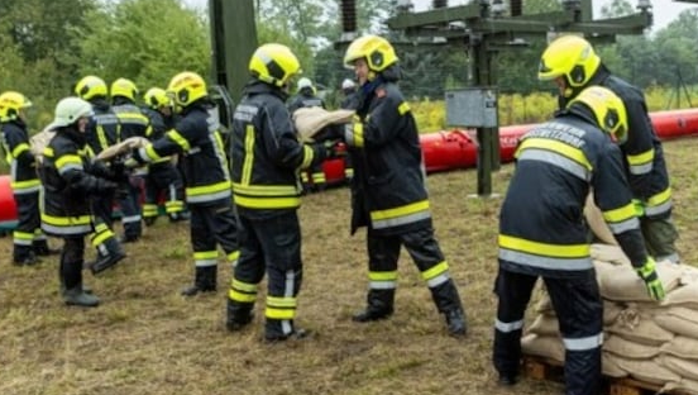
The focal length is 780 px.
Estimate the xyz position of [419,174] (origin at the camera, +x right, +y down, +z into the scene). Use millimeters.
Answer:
(509, -169, 5670)

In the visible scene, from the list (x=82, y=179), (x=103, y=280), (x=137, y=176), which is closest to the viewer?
(x=82, y=179)

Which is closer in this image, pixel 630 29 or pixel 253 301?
pixel 253 301

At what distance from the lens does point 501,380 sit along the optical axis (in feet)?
15.2

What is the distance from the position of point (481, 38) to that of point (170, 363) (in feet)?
24.0

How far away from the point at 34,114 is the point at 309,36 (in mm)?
12878

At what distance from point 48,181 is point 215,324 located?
1979 mm

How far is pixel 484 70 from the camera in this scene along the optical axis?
443 inches

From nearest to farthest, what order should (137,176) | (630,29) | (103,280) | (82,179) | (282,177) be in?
(282,177)
(82,179)
(103,280)
(137,176)
(630,29)

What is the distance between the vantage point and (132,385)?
198 inches

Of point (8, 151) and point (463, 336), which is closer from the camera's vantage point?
point (463, 336)

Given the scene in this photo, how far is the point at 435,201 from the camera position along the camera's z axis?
11.7 meters

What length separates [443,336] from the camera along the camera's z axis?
220 inches

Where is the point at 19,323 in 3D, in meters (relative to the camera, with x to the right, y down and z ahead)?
(-2.77, 1.06, 6.56)

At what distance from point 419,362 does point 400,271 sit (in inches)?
97.3

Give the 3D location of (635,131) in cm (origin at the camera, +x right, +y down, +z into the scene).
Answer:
(191, -44, 523)

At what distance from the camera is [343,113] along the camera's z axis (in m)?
5.60

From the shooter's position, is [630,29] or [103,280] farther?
[630,29]

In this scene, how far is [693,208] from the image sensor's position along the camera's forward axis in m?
9.90

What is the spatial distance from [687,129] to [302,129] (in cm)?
1632

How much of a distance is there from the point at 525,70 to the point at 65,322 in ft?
92.1

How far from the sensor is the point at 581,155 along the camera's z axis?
3.94m

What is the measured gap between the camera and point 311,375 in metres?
5.01
